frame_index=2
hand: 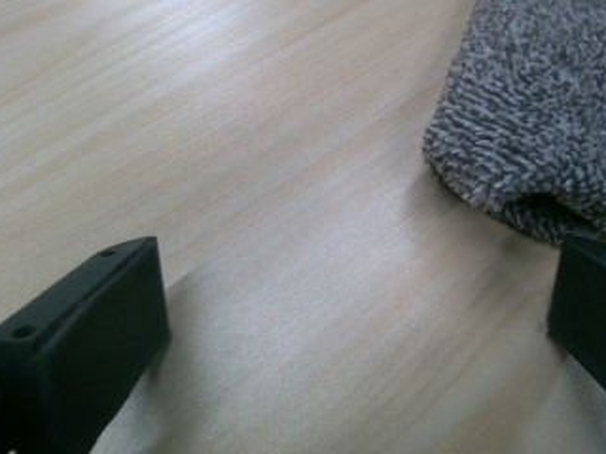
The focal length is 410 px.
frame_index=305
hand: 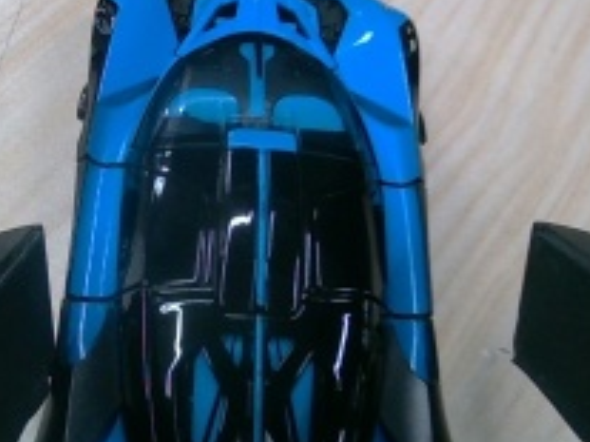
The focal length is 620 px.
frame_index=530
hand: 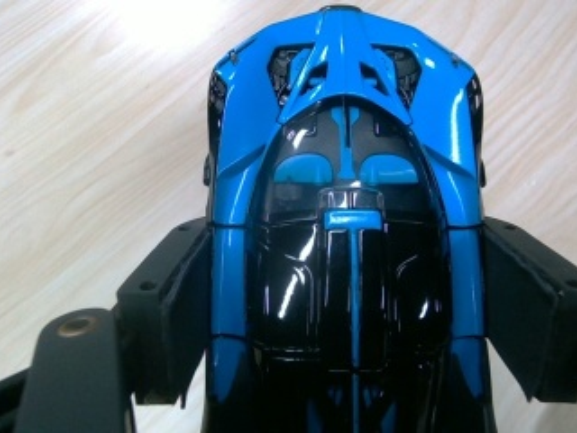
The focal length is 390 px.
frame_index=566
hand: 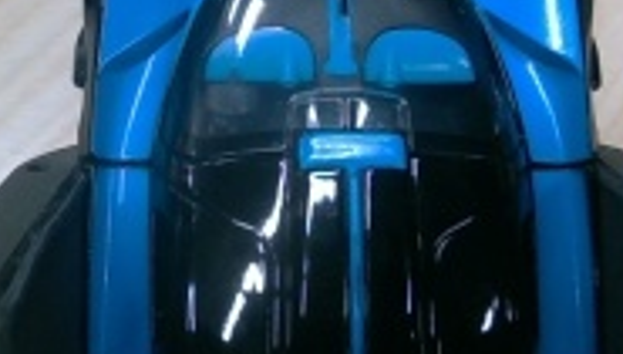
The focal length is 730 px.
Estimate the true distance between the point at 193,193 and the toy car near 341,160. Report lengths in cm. 1.6
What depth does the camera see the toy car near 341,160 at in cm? 7.6
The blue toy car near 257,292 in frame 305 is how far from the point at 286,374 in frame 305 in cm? 1.1
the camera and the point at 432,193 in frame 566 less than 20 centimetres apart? Yep
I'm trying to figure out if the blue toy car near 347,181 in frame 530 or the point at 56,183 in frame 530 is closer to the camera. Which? blue toy car near 347,181 in frame 530
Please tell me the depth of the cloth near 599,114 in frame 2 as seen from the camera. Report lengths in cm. 9.8
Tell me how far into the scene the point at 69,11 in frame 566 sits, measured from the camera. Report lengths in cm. 13.5
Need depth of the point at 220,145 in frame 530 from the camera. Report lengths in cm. 8.8
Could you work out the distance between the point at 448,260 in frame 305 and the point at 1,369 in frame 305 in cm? 9.7
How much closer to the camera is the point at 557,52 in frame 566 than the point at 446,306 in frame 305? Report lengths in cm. 4.9
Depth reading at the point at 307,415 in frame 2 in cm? 9.1
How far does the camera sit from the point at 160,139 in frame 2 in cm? 12.7
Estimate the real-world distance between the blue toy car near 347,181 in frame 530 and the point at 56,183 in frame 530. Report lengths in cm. 16.9
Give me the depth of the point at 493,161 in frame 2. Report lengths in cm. 9.0
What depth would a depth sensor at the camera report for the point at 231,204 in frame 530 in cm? 8.3
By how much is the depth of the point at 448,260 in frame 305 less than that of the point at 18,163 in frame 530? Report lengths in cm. 5.8
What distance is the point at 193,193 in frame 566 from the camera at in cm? 7.9
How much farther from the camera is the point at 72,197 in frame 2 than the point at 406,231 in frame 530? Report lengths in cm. 4.2
